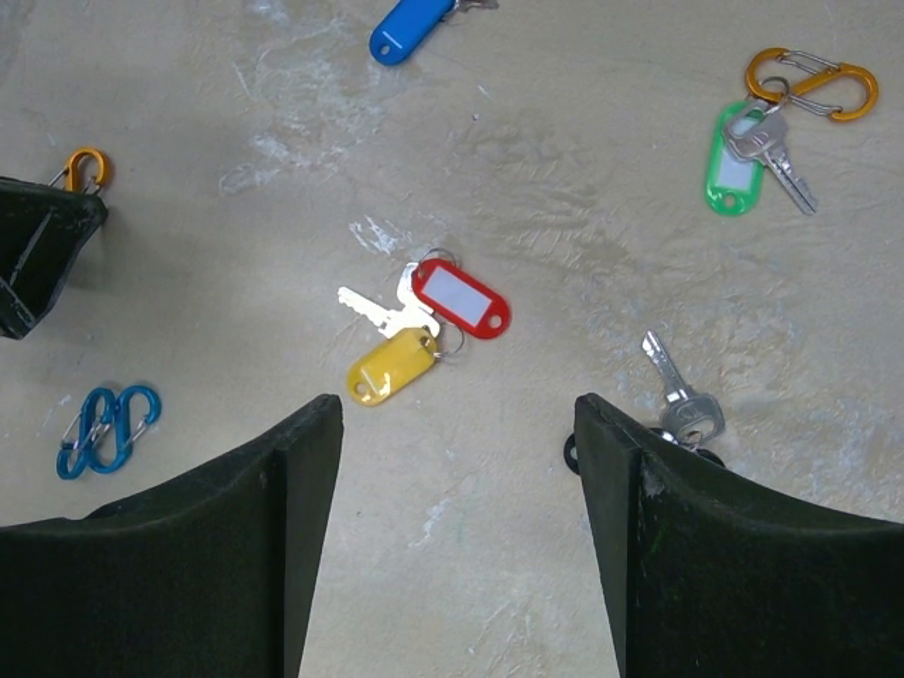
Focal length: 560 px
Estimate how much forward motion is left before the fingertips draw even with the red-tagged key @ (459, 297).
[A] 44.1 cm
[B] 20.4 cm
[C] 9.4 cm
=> [C]
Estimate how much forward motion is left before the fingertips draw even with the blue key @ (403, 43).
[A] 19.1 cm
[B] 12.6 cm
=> [A]
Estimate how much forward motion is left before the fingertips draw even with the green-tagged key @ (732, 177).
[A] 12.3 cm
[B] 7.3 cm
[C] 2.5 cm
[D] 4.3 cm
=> [A]
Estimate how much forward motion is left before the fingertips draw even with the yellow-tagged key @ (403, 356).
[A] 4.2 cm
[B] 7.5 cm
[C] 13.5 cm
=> [B]
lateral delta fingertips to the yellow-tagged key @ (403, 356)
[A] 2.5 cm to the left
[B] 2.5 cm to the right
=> [A]
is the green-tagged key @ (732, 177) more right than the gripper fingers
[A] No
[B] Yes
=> [B]
